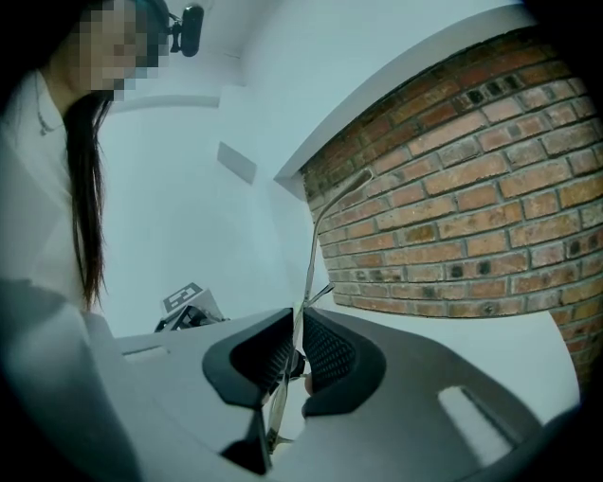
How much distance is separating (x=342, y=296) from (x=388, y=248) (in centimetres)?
32.4

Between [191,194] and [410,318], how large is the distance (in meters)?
0.97

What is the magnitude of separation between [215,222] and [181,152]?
0.41 metres

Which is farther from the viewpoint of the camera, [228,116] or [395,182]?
[228,116]

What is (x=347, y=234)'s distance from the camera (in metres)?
0.55

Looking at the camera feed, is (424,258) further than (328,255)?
No

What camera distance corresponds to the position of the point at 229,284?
1.776 ft

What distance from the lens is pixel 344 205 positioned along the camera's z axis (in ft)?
1.75

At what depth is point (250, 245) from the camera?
59.9 cm

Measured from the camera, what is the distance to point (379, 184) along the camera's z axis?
0.41 metres

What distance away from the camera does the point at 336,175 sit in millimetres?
534

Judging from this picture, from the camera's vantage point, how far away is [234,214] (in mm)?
588

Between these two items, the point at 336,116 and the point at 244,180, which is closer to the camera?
the point at 336,116

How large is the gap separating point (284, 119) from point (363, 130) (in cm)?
30.5

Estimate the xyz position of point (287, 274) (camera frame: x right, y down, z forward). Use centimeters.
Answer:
(-6.1, 14.8, 62.3)

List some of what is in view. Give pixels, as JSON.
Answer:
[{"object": "glasses", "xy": [316, 231]}]

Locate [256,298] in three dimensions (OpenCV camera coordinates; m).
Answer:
(-0.192, 0.247, 0.571)

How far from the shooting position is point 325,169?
0.57 m
